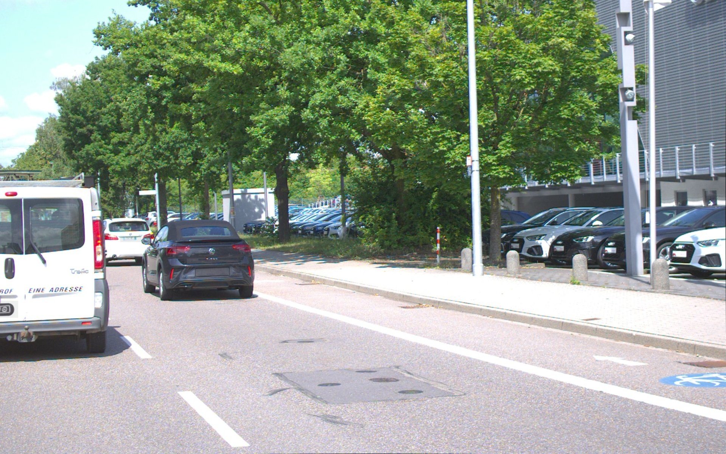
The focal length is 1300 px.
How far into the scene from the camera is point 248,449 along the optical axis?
8651 millimetres

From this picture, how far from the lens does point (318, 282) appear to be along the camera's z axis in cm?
2979

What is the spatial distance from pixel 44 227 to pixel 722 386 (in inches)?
345

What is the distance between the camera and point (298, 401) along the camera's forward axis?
10.9 meters

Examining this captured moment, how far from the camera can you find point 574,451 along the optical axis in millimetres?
8246

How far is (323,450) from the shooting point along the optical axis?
847cm

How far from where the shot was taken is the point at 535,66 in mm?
26844

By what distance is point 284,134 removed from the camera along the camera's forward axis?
37.3 metres

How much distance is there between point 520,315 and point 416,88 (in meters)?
10.5

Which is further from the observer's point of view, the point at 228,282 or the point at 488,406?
the point at 228,282

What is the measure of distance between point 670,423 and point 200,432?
3334mm

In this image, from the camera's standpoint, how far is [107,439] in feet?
29.9

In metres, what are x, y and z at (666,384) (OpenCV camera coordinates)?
(2.68, 1.41, 11.36)

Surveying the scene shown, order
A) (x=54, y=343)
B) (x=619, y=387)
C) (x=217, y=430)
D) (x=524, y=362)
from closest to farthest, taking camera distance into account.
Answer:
(x=217, y=430), (x=619, y=387), (x=524, y=362), (x=54, y=343)

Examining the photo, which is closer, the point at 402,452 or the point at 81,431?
the point at 402,452

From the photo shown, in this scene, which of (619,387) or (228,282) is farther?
(228,282)

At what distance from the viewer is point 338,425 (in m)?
9.58

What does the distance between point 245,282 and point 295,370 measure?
35.1ft

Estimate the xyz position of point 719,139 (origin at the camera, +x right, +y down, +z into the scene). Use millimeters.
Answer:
(15191, -3462, 54802)

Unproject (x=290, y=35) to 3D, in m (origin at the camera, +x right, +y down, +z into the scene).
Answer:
(-1.82, -4.85, 33.91)

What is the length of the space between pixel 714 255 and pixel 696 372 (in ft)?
38.9

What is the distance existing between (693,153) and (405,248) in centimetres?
2381

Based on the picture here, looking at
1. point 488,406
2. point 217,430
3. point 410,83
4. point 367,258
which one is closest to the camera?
point 217,430
